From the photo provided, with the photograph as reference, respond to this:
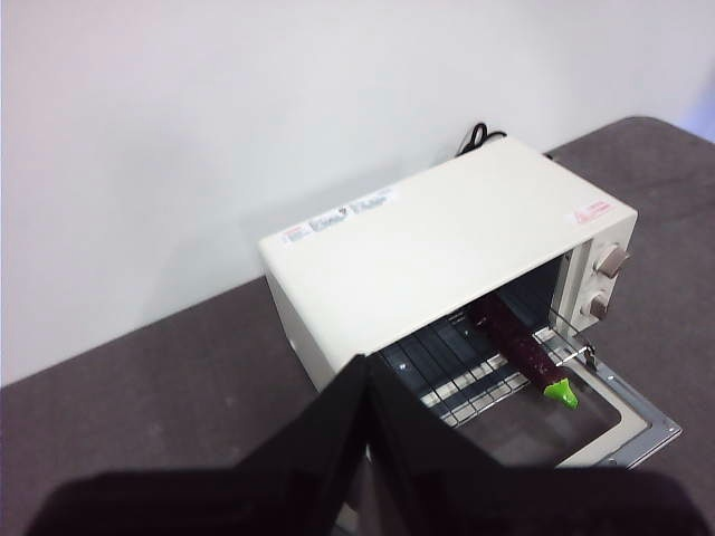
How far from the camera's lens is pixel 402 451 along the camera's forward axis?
83 millimetres

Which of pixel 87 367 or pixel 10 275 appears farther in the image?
pixel 87 367

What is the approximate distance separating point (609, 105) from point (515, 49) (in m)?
0.309

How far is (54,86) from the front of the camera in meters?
0.545

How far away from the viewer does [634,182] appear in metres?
0.889

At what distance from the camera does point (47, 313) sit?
2.287 feet

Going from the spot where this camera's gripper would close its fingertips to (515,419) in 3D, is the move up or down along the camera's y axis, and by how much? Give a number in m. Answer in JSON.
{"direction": "down", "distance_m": 0.149}

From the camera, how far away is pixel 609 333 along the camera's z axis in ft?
2.209

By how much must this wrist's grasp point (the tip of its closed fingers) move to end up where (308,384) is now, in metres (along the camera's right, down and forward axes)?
(-0.076, 0.125, 0.550)

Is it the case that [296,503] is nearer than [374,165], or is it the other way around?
[296,503]

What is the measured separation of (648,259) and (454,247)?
402 millimetres

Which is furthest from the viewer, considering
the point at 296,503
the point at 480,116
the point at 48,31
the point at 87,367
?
the point at 480,116

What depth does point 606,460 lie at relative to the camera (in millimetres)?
511

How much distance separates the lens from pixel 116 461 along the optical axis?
2.045 ft

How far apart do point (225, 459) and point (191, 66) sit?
46.8 centimetres

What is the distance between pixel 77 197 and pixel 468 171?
1.569 ft

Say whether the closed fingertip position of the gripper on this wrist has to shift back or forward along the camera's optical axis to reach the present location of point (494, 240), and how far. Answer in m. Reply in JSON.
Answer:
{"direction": "forward", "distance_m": 0.401}

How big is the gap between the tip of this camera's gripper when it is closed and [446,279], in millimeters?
378

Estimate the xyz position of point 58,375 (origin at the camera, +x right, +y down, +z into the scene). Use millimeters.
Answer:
(-441, 154, 733)

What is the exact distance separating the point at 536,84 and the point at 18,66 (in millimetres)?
745

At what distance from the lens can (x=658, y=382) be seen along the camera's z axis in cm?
61.5

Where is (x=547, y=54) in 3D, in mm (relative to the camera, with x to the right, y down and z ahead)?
(301, -355, 844)

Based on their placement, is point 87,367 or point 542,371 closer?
point 542,371

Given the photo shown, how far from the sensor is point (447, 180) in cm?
61.2

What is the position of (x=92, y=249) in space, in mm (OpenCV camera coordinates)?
(-360, -25, 672)

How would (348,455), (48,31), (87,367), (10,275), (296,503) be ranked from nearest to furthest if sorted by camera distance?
(296,503)
(348,455)
(48,31)
(10,275)
(87,367)

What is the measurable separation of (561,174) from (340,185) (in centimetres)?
34.3
